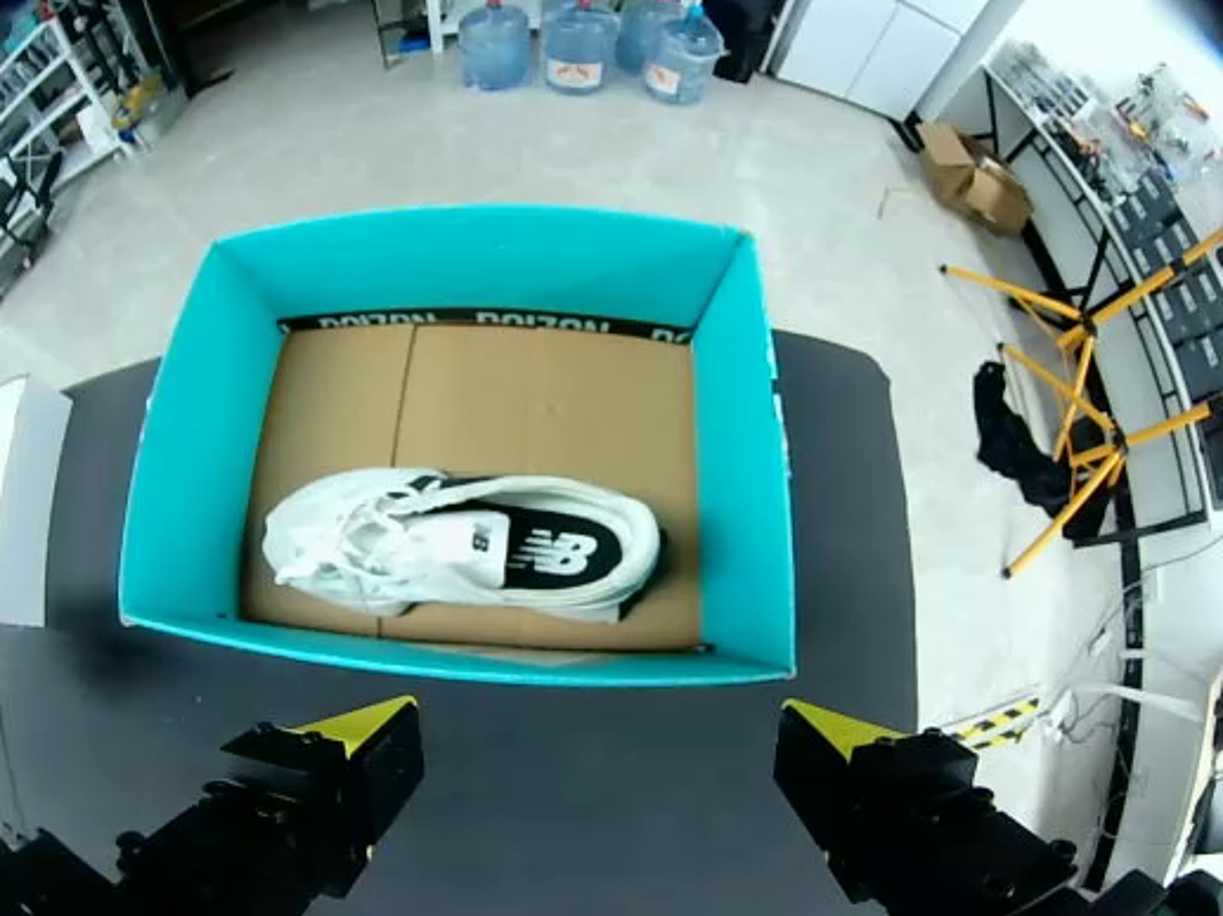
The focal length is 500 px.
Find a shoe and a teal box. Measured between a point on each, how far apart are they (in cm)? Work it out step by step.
Shoe: pixel (379, 540), depth ≈ 29.6 cm
Teal box: pixel (670, 280), depth ≈ 34.5 cm
Gap across the image ≈ 27.5 cm
Depth gap = 34.5 − 29.6 = 4.9 cm
Total distance = √(gap across the image² + depth gap²) = √(27.5² + 4.9²) = 27.9 cm
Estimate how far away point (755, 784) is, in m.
0.379
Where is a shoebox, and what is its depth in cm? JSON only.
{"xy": [590, 346], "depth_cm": 41.7}
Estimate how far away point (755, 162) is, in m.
1.493
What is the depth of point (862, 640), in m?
0.411
